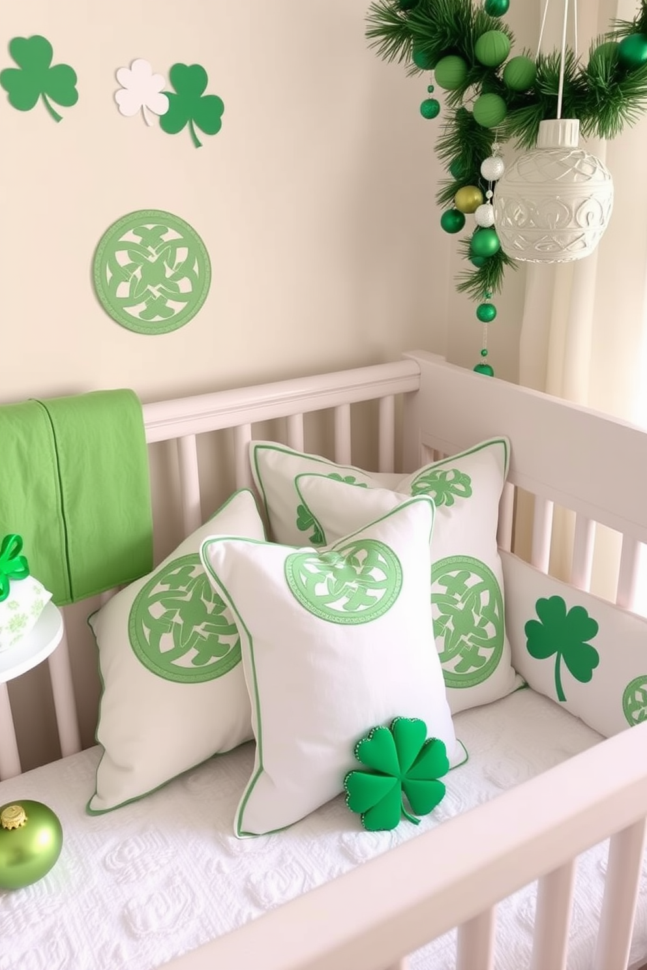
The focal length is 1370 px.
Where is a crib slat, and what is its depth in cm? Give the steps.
Location: (64, 699)
Edges: (63, 630), (70, 753)
Span in pixels = √((70 - 63)² + (753 - 630)²) = 123 px
Physical span ≈ 17.4 cm
Depth = focal length · physical span / span in pixels = 1370 · 17.4 / 123 = 193.8 cm
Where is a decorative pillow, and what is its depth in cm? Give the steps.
Location: (329, 654)
Edges: (282, 826), (404, 502)
Span in pixels = √((404 - 282)² + (826 - 502)²) = 346 px
Physical span ≈ 43.7 cm
Depth = focal length · physical span / span in pixels = 1370 · 43.7 / 346 = 173.0 cm
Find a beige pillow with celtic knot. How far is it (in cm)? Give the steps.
Location: (169, 670)
Edges: (128, 801), (236, 493)
Span in pixels = √((236 - 128)² + (801 - 493)²) = 326 px
Physical span ≈ 43.1 cm
Depth = focal length · physical span / span in pixels = 1370 · 43.1 / 326 = 181.1 cm
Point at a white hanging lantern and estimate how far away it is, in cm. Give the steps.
Location: (553, 199)
Edges: (535, 262), (576, 119)
Span in pixels = √((576 - 535)² + (262 - 119)²) = 149 px
Physical span ≈ 19.0 cm
Depth = focal length · physical span / span in pixels = 1370 · 19.0 / 149 = 174.7 cm
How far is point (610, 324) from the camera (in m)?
1.966
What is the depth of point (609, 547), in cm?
204.1
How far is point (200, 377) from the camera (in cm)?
204.4
